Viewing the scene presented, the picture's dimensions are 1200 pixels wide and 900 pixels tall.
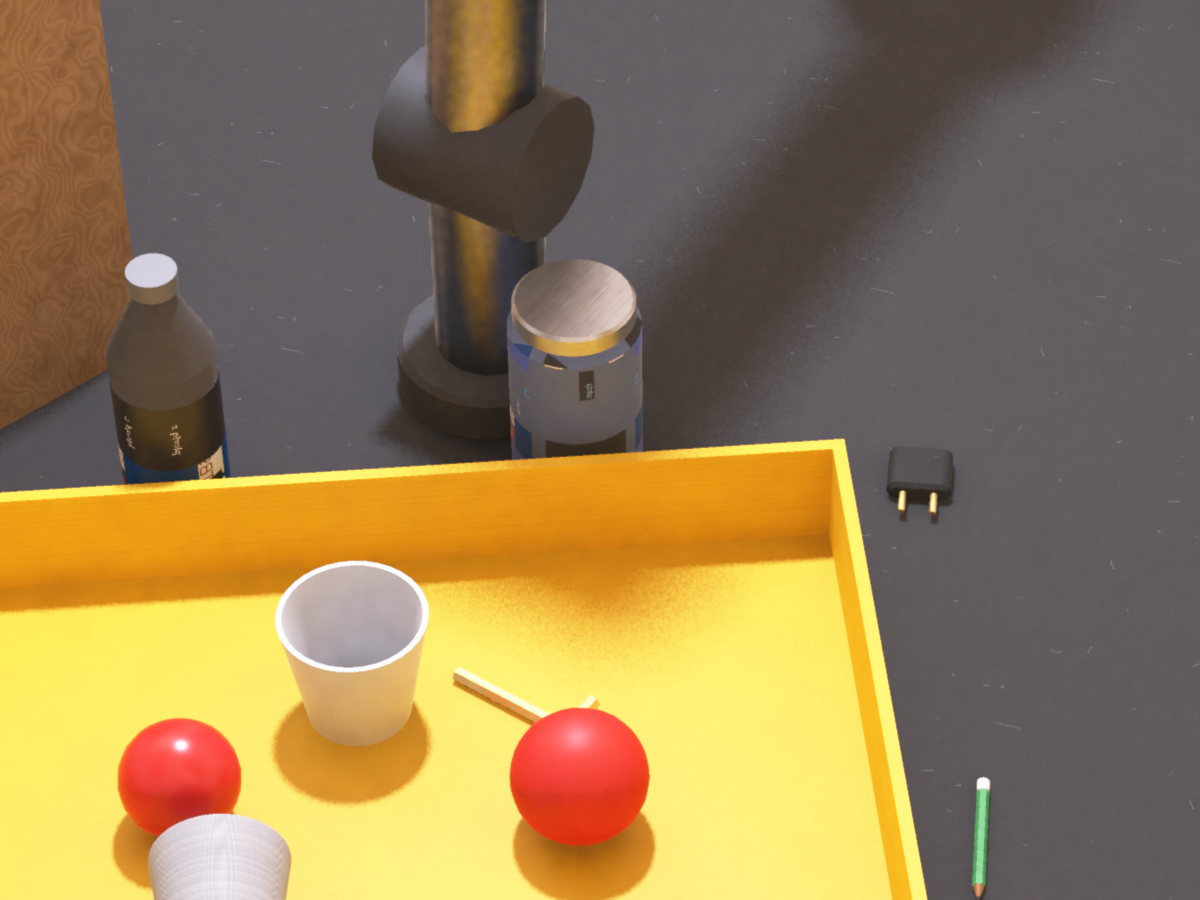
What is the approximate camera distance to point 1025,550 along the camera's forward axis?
2309 mm

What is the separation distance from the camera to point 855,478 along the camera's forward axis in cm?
235.6

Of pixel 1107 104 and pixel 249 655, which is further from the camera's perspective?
pixel 1107 104

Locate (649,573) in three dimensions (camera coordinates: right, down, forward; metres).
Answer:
(0.030, 0.074, 2.295)

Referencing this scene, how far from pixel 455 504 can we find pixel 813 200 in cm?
40.9

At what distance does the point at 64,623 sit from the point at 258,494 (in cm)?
14.1

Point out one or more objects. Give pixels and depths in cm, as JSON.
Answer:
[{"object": "cup", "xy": [354, 648], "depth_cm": 222.9}, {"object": "charger", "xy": [919, 475], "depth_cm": 233.8}]

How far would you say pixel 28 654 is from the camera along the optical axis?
7.394 ft

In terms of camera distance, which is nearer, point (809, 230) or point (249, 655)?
point (249, 655)

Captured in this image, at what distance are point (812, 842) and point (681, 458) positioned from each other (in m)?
0.258

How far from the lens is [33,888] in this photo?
6.971 feet

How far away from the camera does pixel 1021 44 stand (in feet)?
8.752

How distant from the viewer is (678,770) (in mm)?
2181

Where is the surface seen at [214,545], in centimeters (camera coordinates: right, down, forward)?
(-23.1, 5.7, 228.3)

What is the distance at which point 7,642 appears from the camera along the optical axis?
7.418ft

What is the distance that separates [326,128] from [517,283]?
0.333m

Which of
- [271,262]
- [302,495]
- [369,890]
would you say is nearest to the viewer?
[369,890]

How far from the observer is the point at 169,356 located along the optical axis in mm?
2215
